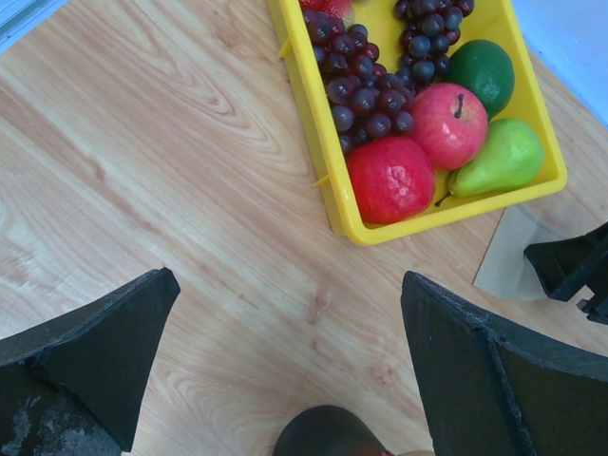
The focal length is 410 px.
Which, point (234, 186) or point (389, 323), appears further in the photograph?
point (389, 323)

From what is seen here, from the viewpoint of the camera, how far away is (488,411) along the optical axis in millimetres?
87

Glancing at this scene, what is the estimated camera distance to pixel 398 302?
0.389 meters

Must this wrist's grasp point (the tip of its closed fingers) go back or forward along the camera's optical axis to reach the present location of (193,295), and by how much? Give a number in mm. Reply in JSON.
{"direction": "forward", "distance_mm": 175}

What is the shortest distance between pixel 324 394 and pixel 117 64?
0.327 meters

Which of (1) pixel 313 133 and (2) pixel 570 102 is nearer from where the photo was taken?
(1) pixel 313 133

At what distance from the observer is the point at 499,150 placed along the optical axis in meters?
0.382

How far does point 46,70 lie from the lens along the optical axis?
31.2 cm

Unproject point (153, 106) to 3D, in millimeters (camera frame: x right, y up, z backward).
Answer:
(-126, 101, -338)

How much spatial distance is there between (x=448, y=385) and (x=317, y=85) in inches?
10.44

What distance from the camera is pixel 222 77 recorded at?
364 millimetres

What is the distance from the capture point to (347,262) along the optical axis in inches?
14.86

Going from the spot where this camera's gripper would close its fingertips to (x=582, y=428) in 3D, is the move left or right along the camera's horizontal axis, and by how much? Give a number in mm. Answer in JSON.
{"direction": "right", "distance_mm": 48}

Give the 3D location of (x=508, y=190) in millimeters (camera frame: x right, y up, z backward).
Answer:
(196, 36, -402)

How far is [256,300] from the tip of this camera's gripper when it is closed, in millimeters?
200

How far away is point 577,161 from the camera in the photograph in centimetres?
51.0

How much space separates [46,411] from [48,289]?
257mm

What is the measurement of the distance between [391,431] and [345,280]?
0.140 metres

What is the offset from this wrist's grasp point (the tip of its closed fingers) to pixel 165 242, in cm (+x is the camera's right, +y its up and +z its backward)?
(-10.3, 0.7, -17.4)

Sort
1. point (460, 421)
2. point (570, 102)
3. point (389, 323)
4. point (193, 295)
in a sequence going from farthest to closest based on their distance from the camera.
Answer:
point (570, 102) > point (389, 323) > point (193, 295) > point (460, 421)

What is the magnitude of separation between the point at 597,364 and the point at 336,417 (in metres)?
0.286

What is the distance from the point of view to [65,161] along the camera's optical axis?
12.07 inches

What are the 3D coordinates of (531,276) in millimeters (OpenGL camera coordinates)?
(246, -53, -452)

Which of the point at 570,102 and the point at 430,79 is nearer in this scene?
the point at 430,79

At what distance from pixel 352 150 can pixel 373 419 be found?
0.768 ft

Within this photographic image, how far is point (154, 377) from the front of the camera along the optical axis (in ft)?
0.996

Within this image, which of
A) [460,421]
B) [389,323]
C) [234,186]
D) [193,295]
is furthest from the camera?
[389,323]
